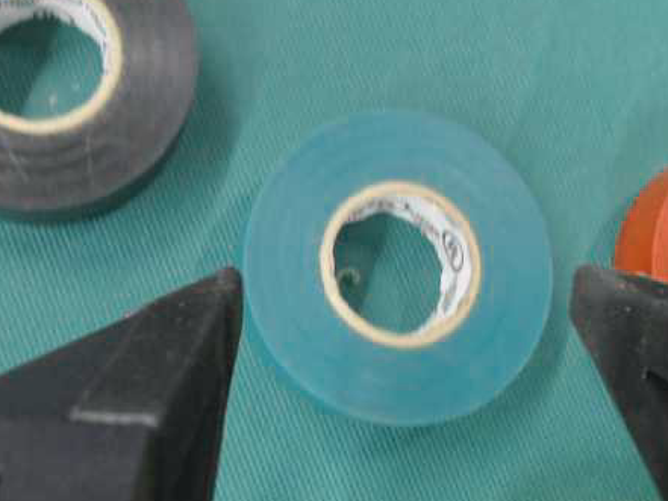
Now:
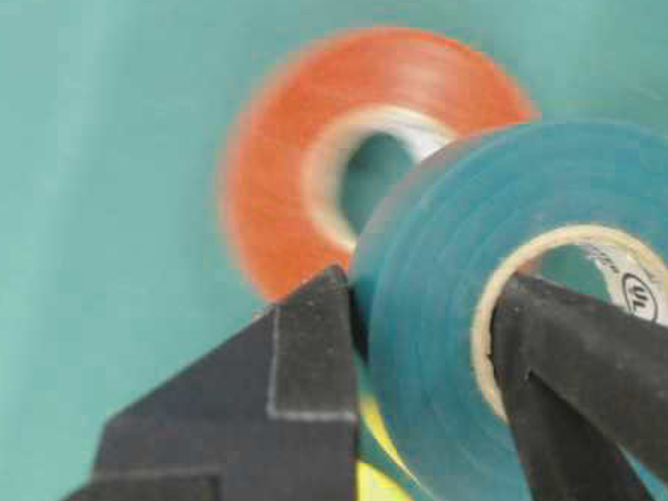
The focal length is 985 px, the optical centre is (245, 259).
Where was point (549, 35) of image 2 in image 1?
out of view
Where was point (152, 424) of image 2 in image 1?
on the gripper
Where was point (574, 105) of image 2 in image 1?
out of view
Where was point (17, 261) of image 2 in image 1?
[427, 307]
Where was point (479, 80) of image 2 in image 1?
out of view
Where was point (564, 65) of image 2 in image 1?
out of view
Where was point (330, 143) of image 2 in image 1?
out of view
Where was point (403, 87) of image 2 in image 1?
out of view
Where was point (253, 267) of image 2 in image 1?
out of view
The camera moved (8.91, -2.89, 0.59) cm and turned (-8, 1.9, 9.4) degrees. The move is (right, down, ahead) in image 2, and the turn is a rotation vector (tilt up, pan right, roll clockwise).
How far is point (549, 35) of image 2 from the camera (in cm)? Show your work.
In image 1: out of view, so can't triangulate
Depth ≈ 25.5 cm
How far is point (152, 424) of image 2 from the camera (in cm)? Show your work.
In image 1: it moves with the camera, so can't triangulate
Depth ≈ 8.8 cm
